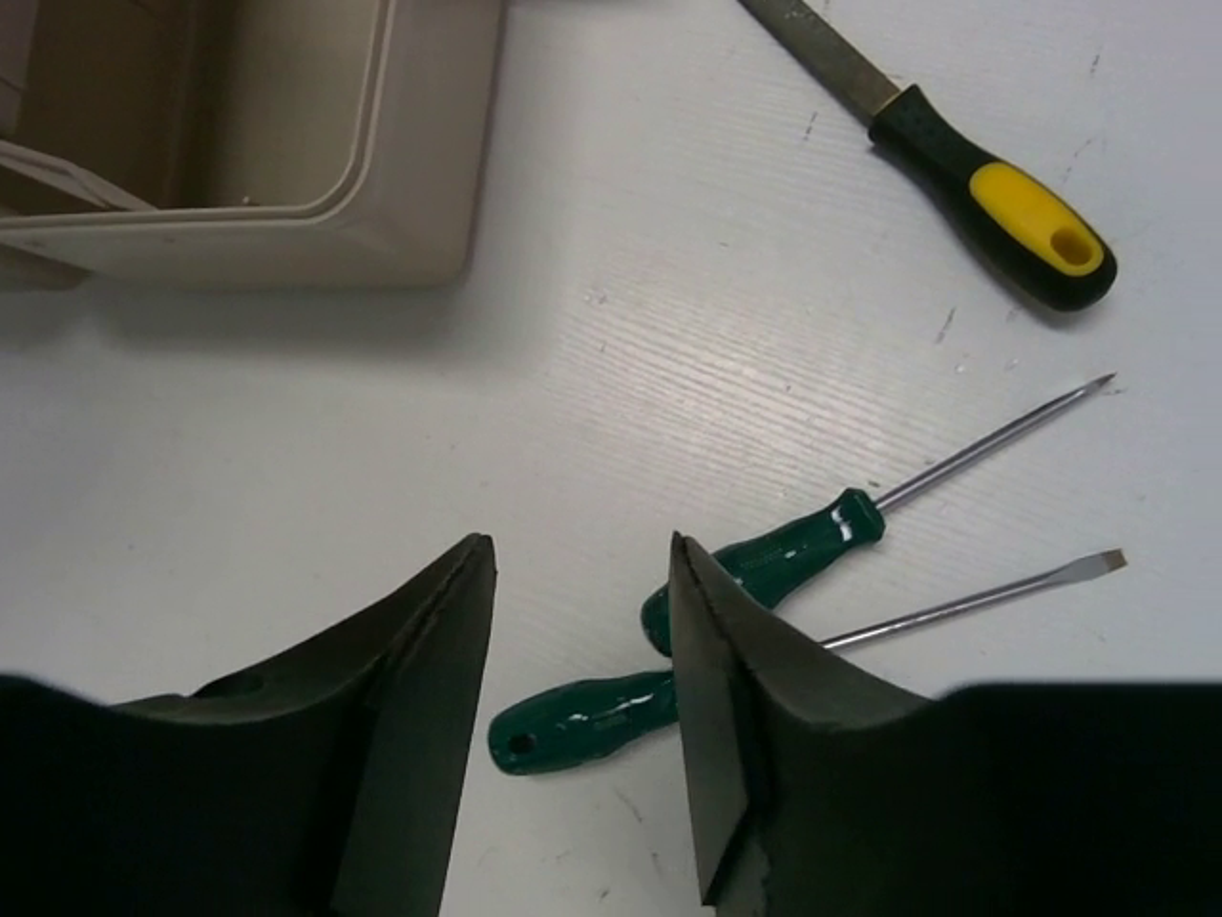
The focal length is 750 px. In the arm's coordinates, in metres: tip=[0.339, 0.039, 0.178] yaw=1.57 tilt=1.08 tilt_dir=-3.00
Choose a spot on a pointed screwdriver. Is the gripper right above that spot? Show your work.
Pointed screwdriver: at (764, 564)
Going straight down, the gripper lands at: (697, 580)
Offset right in the picture ≈ 0.029 m
Offset up in the picture ≈ 0.005 m
Picture right, in the arm's axes = (cos(yaw), sin(yaw)) = (cos(1.57), sin(1.57)) = (0.001, 1.000)
Picture up, in the arm's axes = (-sin(yaw), cos(yaw)) = (-1.000, 0.001)
Move = offset right × picture right + offset up × picture up = 0.029 × (0.001, 1.000) + 0.005 × (-1.000, 0.001) = (-0.005, 0.029) m
New position = tip + move = (0.339, 0.039) + (-0.005, 0.029) = (0.334, 0.068) m
Distance to move = √((-0.005)² + 0.029²) = 0.029 m
Lined up (within 0.02 m)? 0.029 ≥ 0.02, so no
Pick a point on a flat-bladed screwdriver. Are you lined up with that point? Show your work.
Flat-bladed screwdriver: at (573, 723)
Going straight down, the gripper lands at: (697, 580)
Offset right in the picture ≈ -0.044 m
Offset up in the picture ≈ -0.055 m
Picture right, in the arm's axes = (cos(yaw), sin(yaw)) = (cos(1.57), sin(1.57)) = (0.001, 1.000)
Picture up, in the arm's axes = (-sin(yaw), cos(yaw)) = (-1.000, 0.001)
Move = offset right × picture right + offset up × picture up = -0.044 × (0.001, 1.000) + (-0.055) × (-1.000, 0.001) = (0.055, -0.044) m
New position = tip + move = (0.339, 0.039) + (0.055, -0.044) = (0.394, -0.005) m
Distance to move = √(0.055² + (-0.044)²) = 0.070 m
Lined up (within 0.02 m)? 0.070 ≥ 0.02, so no
